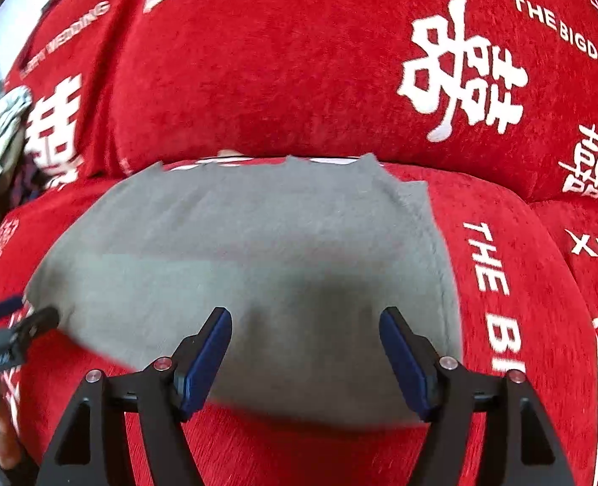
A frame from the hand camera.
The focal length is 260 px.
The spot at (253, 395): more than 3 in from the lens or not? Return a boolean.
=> True
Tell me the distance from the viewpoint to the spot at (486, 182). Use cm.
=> ~30.7 cm.
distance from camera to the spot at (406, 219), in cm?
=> ~21.7 cm.
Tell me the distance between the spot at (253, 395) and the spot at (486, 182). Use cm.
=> ~39.7 cm.
